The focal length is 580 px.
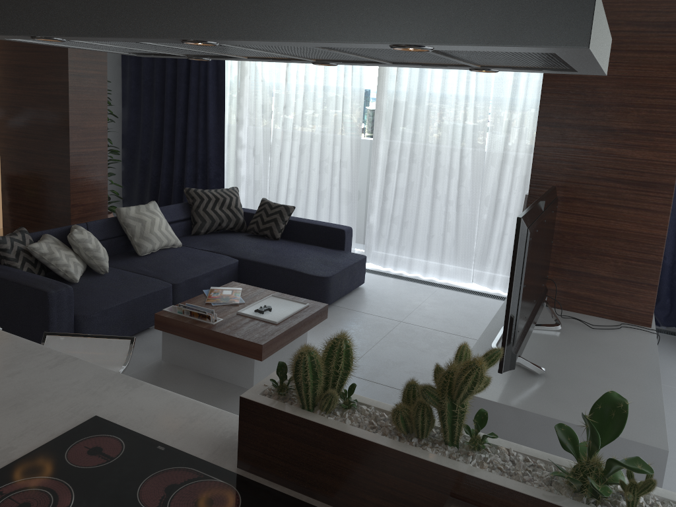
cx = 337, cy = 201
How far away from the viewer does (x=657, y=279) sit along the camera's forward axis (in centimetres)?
343

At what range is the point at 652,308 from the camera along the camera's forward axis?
3.46 meters

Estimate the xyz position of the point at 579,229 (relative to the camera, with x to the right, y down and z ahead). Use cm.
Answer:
(149, 17, 358)

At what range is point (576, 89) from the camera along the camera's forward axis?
349cm

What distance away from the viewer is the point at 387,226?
6.02 meters

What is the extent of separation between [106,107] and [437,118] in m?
3.31

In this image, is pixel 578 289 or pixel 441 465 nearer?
pixel 441 465

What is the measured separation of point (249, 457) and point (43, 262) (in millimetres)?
3088

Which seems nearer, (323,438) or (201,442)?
(323,438)

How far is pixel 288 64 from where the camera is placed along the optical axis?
20.5 ft

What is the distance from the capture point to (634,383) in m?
2.73

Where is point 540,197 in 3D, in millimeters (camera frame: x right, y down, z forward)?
(1052, -19, 3021)

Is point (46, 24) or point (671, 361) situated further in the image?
point (671, 361)

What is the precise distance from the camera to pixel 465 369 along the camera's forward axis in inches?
48.8

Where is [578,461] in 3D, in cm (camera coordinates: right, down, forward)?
(51, 55, 123)

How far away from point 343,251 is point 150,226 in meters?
1.76

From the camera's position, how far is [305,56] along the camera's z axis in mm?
1062

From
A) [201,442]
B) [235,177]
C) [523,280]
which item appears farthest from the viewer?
[235,177]

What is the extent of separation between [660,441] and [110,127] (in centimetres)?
672

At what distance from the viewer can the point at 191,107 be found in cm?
685

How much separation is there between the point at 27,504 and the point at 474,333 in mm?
3661

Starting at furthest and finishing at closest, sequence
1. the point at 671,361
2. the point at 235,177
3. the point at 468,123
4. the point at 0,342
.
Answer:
the point at 235,177
the point at 468,123
the point at 671,361
the point at 0,342

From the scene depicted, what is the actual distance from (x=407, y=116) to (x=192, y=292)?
2.68m
